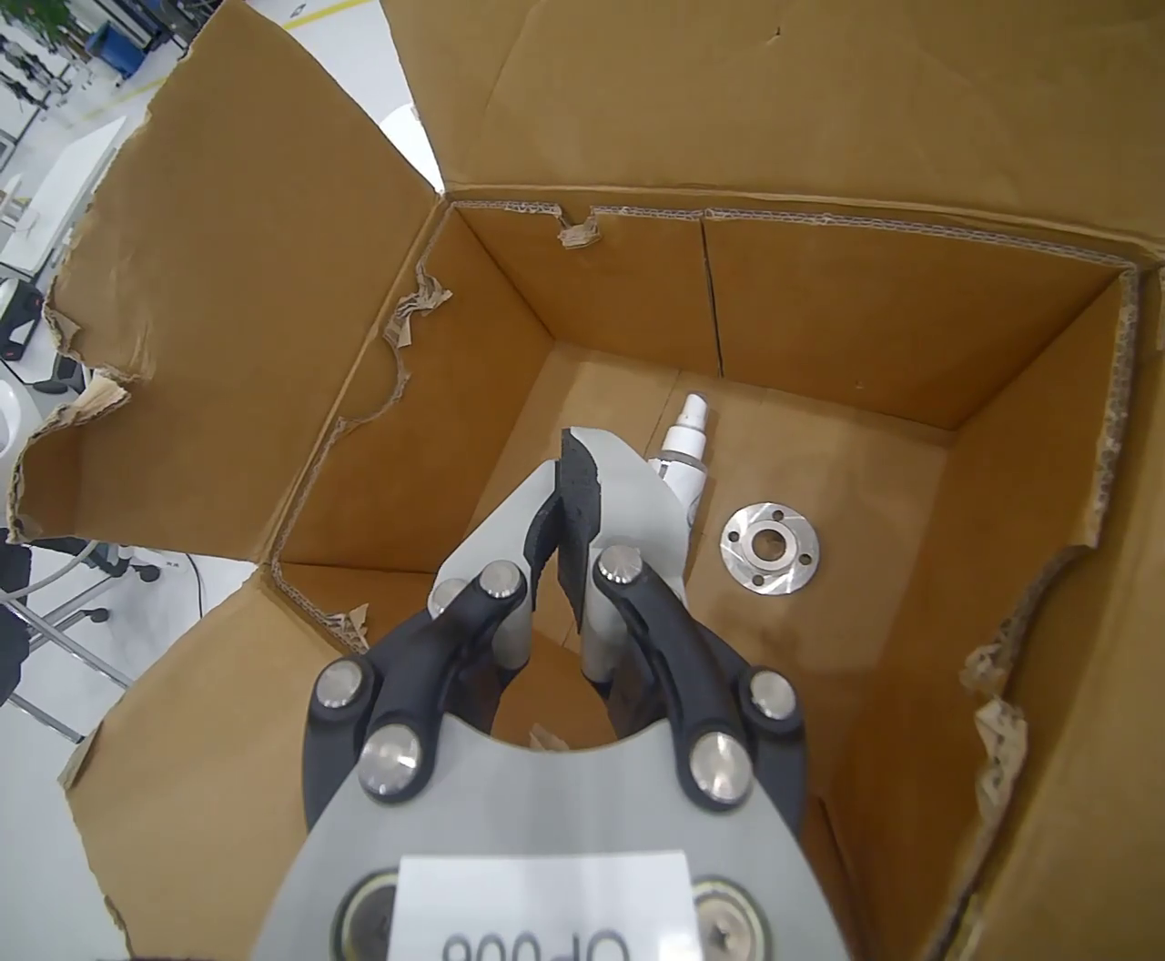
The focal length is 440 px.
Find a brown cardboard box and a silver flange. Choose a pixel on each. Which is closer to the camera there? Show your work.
Brown cardboard box: pixel (887, 228), depth ≈ 14.8 cm
Silver flange: pixel (770, 551), depth ≈ 27.0 cm
Compare the depths: 14.8 < 27.0
Closer to the camera: brown cardboard box
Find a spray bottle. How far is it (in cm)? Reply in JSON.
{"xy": [681, 469], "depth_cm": 27.8}
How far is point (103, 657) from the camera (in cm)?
152.0
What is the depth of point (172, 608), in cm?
143.7
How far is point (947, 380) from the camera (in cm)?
20.5
